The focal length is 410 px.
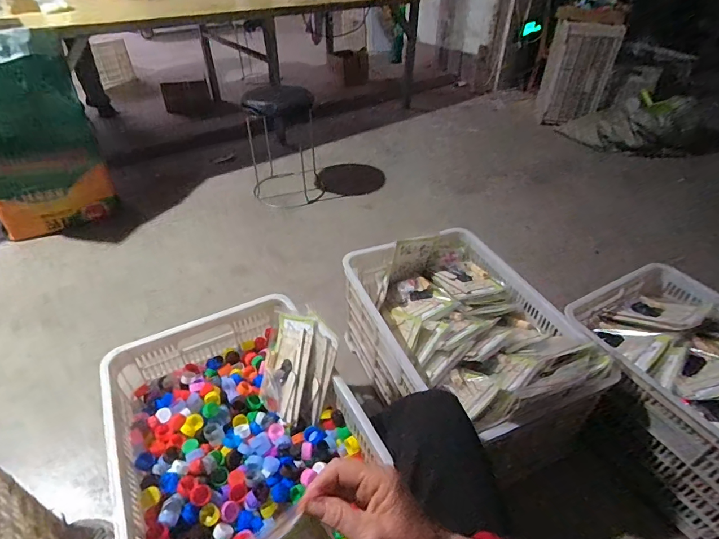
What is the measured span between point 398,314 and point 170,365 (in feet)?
1.842

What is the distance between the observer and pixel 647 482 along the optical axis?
0.906m

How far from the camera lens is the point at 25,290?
1396mm

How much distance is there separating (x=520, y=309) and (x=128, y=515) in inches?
36.48

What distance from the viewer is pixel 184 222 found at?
5.869 ft

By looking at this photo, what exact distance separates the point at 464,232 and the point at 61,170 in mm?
1543

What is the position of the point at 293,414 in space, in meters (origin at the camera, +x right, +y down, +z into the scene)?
(-0.139, 0.305, 0.865)

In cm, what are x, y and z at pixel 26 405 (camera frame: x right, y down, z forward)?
(-87.5, 35.8, 108.2)

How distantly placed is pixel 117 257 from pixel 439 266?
121.8 cm

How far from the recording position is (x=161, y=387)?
3.080 ft

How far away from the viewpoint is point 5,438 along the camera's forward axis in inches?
39.75

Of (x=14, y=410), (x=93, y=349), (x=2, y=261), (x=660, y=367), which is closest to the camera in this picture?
(x=660, y=367)

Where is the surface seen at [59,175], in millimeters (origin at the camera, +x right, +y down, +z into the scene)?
(-1165, -365, 1601)

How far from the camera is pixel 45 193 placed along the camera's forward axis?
5.188 feet

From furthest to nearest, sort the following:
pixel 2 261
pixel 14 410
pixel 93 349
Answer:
pixel 2 261 → pixel 93 349 → pixel 14 410

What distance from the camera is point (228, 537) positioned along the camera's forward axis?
70.1 cm

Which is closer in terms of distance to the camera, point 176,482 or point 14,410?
point 176,482

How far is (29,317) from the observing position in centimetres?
129.9

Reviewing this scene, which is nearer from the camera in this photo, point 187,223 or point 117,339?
point 117,339

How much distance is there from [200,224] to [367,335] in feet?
3.510

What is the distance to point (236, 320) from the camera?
994mm

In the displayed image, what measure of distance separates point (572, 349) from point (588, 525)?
467mm

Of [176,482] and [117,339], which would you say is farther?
[117,339]
